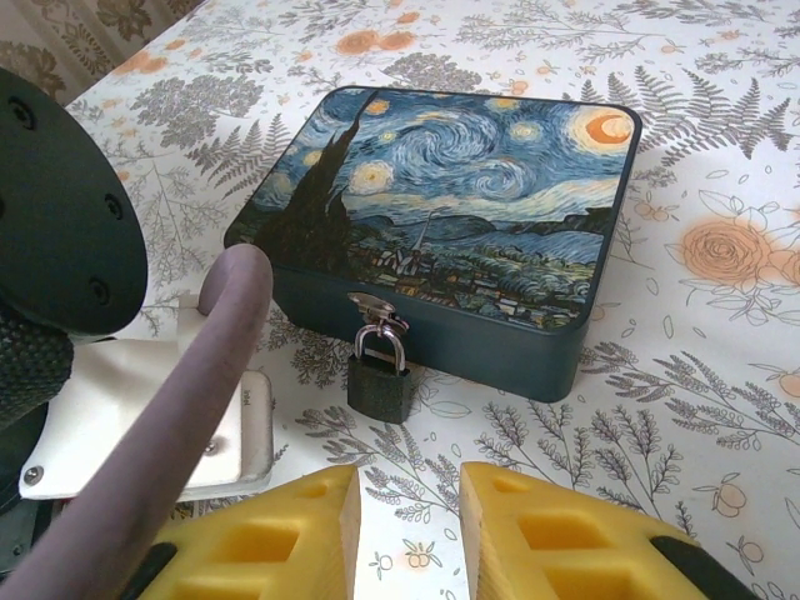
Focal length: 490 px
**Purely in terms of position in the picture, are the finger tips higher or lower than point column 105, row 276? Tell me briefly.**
In the picture, the finger tips appear lower than point column 105, row 276.

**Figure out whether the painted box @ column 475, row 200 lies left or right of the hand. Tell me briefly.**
Right, judging by the image.

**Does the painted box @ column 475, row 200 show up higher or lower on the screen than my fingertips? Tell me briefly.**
In the 2D image, the painted box @ column 475, row 200 appears higher than the fingertips.

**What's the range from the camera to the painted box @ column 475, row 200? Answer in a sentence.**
The camera is 21.4 cm from the painted box @ column 475, row 200.

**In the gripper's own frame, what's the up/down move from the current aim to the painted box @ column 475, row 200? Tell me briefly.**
Go 2.0 cm up.

